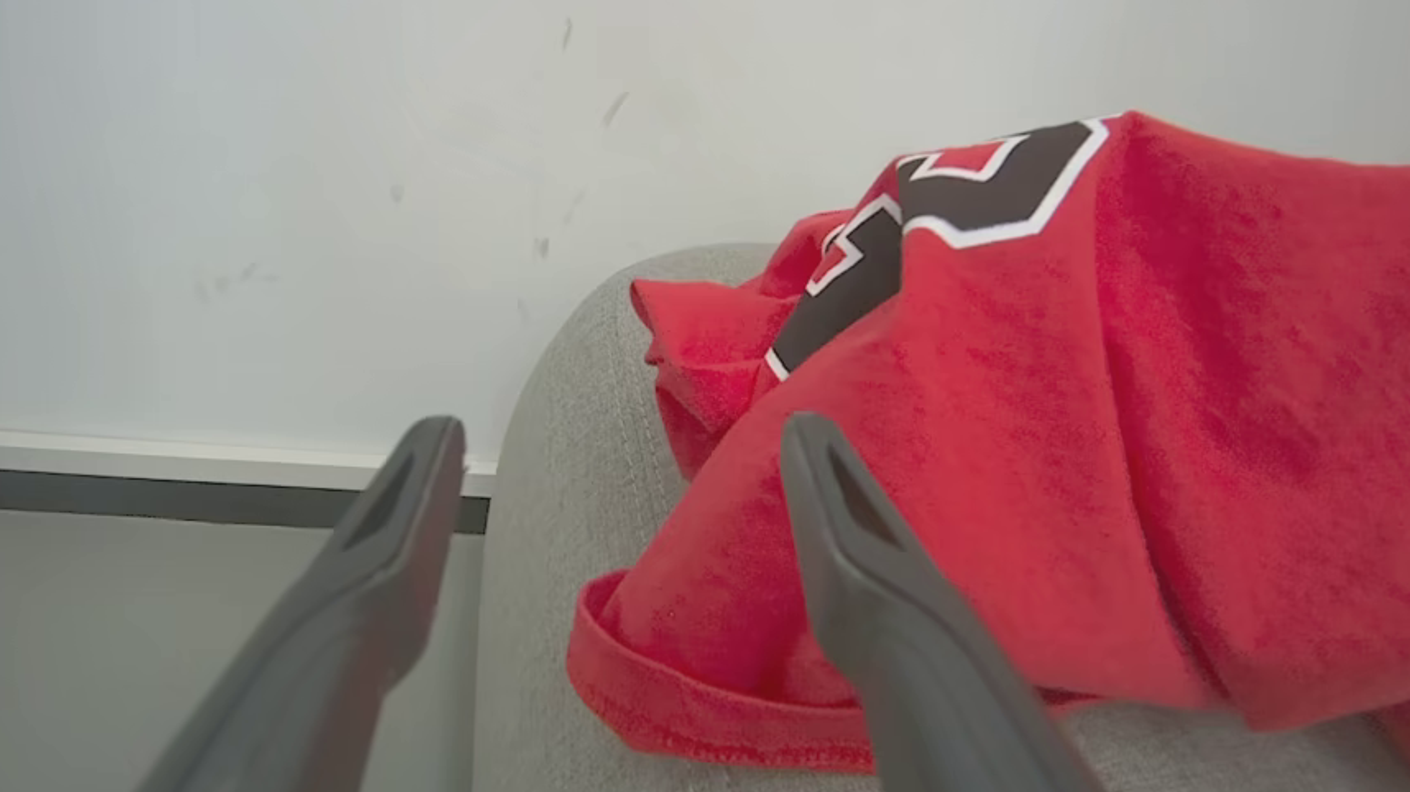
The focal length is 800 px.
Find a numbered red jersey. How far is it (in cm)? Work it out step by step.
Position in the image: (1239, 421)
Edges: (1129, 698), (1169, 126)
Apparent span = sqrt((1169 - 1129)^2 + (698 - 126)^2) = 573 px
Real span: about 10.1 cm
Distance = focal length * real span / apparent span = 800 * 10.1 / 573 = 14.1 cm
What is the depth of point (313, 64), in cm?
41.4
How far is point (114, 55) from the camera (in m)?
0.40
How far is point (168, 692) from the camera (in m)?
0.46
